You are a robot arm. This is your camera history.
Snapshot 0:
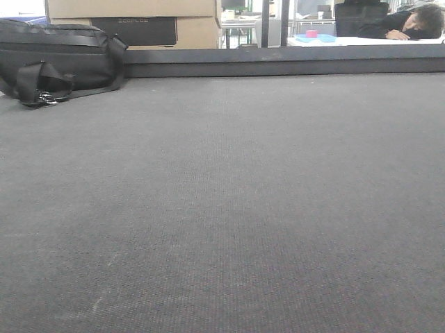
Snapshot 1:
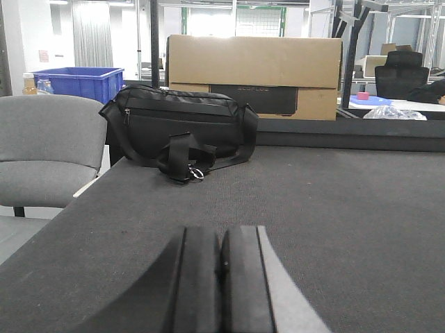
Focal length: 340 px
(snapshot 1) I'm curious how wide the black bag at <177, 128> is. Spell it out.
thirty-three centimetres
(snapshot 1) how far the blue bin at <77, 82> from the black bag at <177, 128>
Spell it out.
eighty-six centimetres
